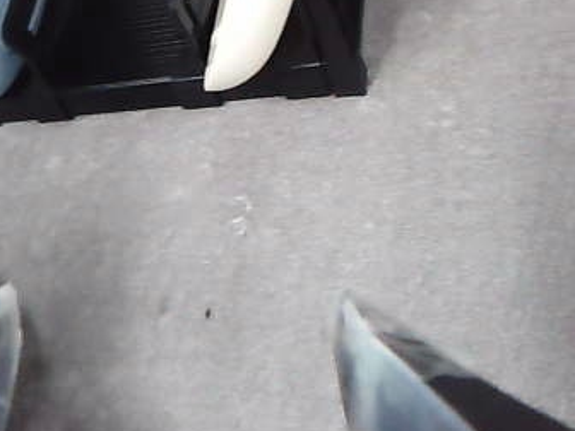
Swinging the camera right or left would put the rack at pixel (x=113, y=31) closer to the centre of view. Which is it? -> Left
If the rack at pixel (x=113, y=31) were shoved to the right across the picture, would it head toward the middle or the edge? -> The middle
